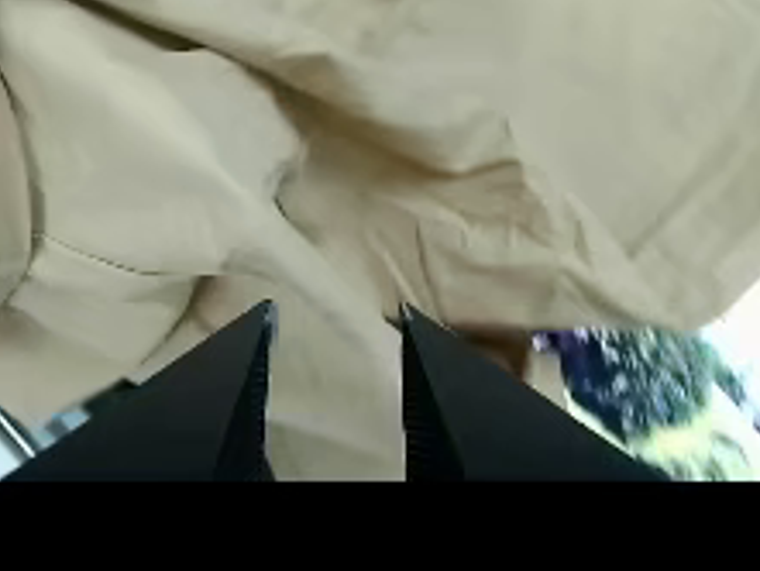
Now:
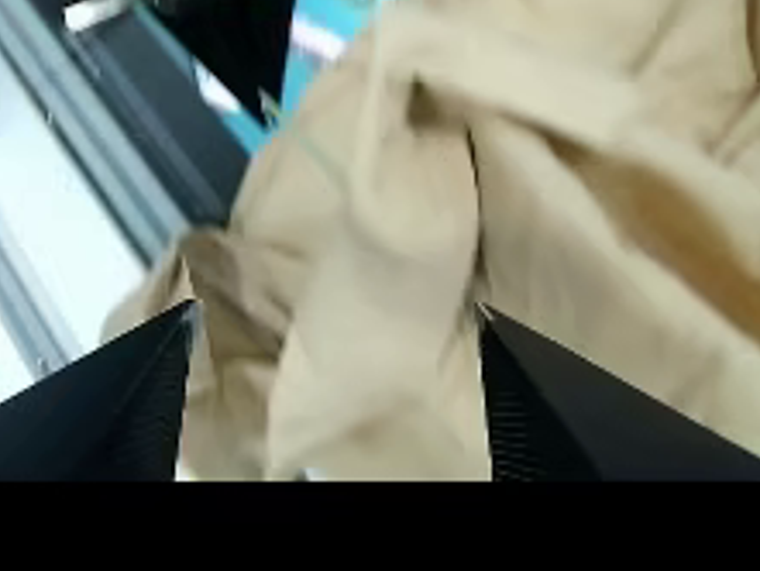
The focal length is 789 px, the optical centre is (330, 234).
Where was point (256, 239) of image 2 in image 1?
out of view
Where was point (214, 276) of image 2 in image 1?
out of view
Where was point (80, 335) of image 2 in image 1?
out of view
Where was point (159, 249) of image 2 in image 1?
out of view
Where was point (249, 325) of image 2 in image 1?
out of view
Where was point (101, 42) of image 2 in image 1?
out of view
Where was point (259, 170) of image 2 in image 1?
out of view
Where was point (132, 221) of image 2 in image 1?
out of view
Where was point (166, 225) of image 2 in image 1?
out of view
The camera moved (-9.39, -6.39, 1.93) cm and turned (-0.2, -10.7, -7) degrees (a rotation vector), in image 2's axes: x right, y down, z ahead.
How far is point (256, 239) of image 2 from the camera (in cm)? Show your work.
Match in image 1: out of view, so can't triangulate
Depth ~ 47.8 cm
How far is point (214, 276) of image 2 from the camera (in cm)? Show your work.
Match in image 1: out of view, so can't triangulate
Depth ~ 47.0 cm
